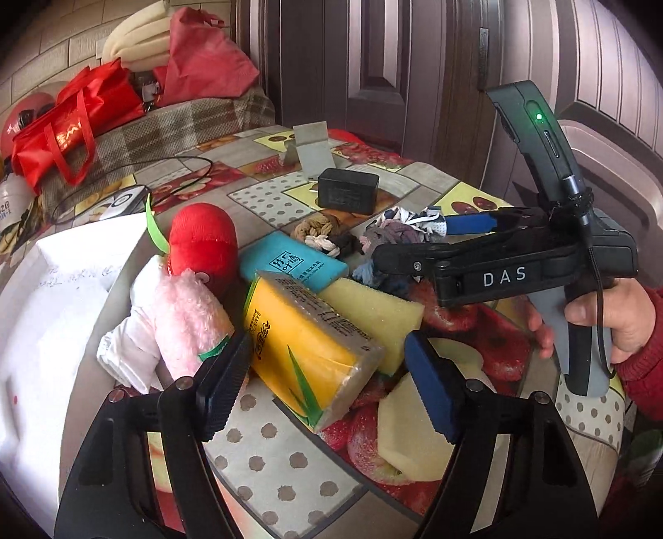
- grip width for the black charger cube (centimetres): 6.4
